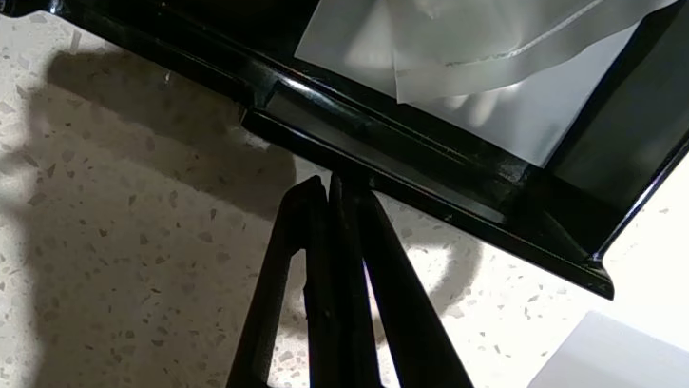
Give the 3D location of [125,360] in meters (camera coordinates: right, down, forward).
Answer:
(-0.073, 0.056, 0.197)

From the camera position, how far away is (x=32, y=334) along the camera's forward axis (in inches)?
7.47

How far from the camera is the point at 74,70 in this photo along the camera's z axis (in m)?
0.161

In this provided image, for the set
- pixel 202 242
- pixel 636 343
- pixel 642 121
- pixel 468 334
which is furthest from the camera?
pixel 636 343

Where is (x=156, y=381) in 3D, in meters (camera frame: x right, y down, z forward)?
(-0.064, 0.064, 0.202)

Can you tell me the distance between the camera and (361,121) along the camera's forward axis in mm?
166

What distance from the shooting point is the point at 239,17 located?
0.159 meters

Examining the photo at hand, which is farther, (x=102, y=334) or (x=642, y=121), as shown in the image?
(x=102, y=334)

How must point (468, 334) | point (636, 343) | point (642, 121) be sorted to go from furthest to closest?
point (636, 343) > point (468, 334) > point (642, 121)

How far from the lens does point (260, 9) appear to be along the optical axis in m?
0.159

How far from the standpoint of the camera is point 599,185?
6.80 inches

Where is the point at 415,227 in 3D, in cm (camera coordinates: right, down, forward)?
(2.1, 1.1, 18.8)

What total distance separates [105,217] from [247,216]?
0.140ft

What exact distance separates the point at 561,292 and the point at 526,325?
1.6 cm

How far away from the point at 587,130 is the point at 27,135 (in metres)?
0.155

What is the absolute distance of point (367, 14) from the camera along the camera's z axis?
0.526 feet

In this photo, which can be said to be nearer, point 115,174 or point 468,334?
point 115,174

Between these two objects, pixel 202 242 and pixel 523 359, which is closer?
pixel 202 242

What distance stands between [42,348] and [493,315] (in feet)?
0.488

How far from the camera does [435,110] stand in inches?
6.76

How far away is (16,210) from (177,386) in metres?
0.079

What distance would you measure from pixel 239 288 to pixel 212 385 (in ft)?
0.131

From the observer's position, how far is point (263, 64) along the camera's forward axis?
0.529ft
